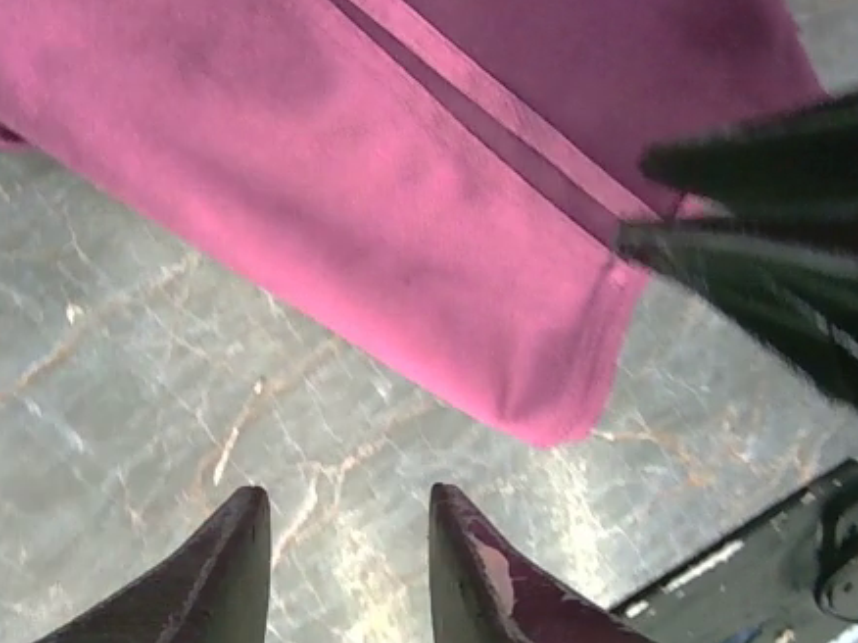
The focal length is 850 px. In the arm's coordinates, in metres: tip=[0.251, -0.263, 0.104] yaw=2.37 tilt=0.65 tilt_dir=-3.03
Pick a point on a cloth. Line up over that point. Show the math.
Cloth: at (369, 97)
Going straight down, the gripper lands at: (194, 340)
Offset right in the image ≈ 0.051 m
Offset up in the image ≈ 0.061 m
Image right, in the arm's axes = (cos(yaw), sin(yaw)) = (cos(2.37), sin(2.37)) = (-0.717, 0.697)
Image up, in the arm's axes = (-sin(yaw), cos(yaw)) = (-0.697, -0.717)
Move = offset right × image right + offset up × image up = 0.051 × (-0.717, 0.697) + 0.061 × (-0.697, -0.717) = (-0.079, -0.008) m
Target = tip + move = (0.251, -0.263) + (-0.079, -0.008) = (0.172, -0.271) m
Length of the move = √((-0.079)² + (-0.008)²) = 0.079 m
Lined up before moving (within 0.02 m)? 0.079 ≥ 0.02, so no
